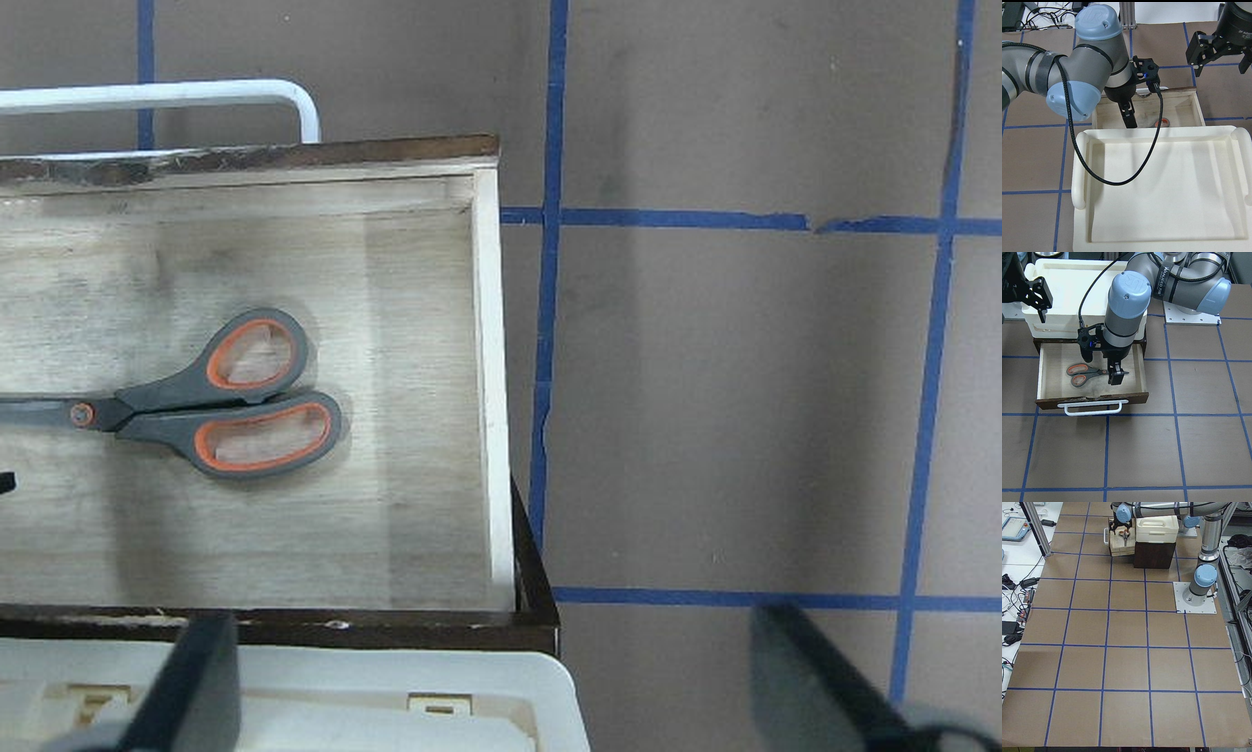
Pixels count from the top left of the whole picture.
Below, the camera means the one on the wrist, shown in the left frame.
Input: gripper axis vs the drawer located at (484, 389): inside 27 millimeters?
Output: Yes.
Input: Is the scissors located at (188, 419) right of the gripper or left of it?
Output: Left.
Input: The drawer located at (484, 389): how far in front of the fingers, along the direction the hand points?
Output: 196 millimeters.
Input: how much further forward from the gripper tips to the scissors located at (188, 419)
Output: 234 millimeters.
